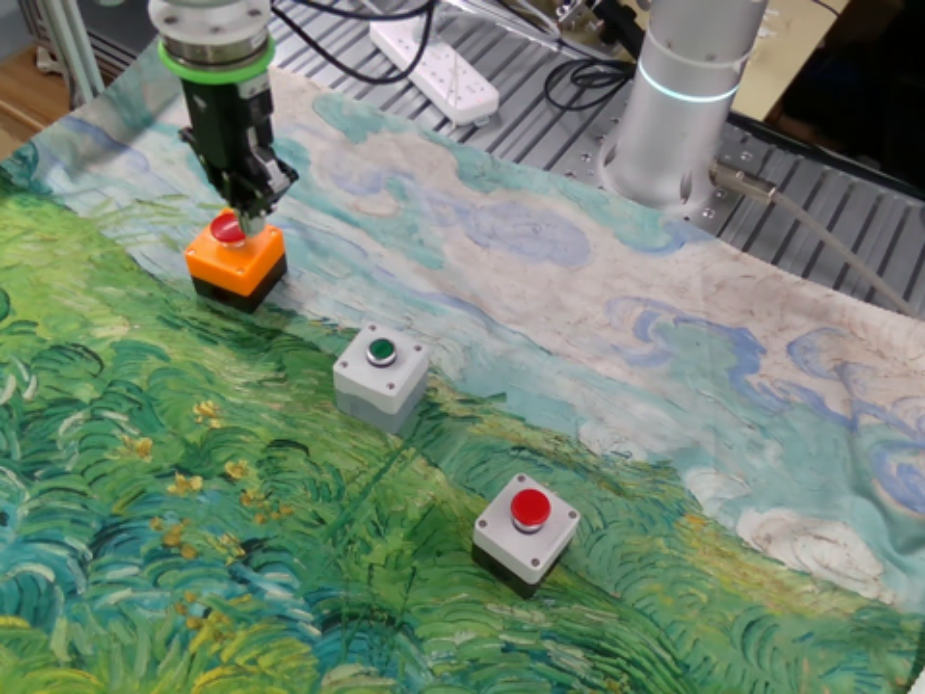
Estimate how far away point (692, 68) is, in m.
0.988
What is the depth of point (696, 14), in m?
0.940
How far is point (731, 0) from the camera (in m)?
0.919
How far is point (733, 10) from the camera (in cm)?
92.9
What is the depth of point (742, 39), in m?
0.968
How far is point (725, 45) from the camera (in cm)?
96.4
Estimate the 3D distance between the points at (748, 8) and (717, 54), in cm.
5.9
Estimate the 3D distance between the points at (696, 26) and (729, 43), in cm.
4.3
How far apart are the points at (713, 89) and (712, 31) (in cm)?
7.8
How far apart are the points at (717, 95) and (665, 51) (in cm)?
8.3
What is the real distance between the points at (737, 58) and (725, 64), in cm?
1.5
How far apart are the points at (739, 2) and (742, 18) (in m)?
0.023
